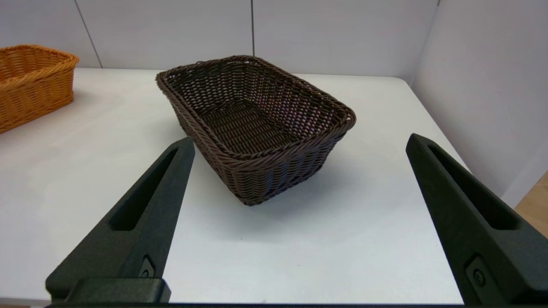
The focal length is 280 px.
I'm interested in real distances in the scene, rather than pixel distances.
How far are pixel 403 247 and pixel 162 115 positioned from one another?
1.498 ft

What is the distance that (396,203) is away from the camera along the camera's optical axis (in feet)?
1.162

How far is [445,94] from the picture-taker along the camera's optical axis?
0.555 metres

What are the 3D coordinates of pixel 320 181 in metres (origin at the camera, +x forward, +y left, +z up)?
(0.388, -0.063, -0.038)

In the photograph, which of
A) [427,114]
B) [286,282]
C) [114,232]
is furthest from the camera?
[427,114]

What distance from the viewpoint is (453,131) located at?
0.524 metres

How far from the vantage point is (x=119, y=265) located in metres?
0.064

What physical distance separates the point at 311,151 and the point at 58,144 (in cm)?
42.7

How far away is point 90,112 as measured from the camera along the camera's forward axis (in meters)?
0.539

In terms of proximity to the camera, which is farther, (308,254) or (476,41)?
(476,41)

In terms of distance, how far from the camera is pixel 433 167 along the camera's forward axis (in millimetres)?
101

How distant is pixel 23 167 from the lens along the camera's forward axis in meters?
0.417

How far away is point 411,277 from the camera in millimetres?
278

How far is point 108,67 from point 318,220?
0.695 m

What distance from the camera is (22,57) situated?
0.600 meters

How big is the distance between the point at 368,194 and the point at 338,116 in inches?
4.47

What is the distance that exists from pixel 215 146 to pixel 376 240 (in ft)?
0.687

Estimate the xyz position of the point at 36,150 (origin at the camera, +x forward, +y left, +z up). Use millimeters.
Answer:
(449, 391, 6)

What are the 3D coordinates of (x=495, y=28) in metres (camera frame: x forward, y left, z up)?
(0.428, -0.343, 0.195)

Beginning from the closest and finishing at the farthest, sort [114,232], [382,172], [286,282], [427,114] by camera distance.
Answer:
[114,232], [286,282], [382,172], [427,114]

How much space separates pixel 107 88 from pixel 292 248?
0.565 m

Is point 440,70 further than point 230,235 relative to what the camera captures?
Yes

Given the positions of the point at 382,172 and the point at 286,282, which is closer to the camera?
the point at 286,282
